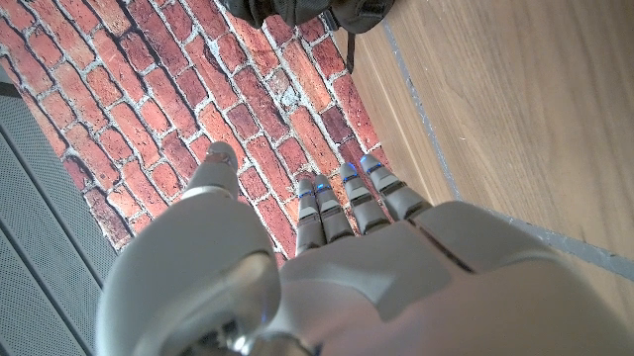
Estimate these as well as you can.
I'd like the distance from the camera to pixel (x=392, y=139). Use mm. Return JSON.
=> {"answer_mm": 500}
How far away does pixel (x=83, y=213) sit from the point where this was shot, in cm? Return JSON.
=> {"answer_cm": 117.8}
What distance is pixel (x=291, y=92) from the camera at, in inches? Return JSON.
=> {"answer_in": 23.3}
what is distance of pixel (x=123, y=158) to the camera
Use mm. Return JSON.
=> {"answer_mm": 625}
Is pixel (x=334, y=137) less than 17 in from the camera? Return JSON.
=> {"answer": false}
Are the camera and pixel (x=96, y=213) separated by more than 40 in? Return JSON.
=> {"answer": false}
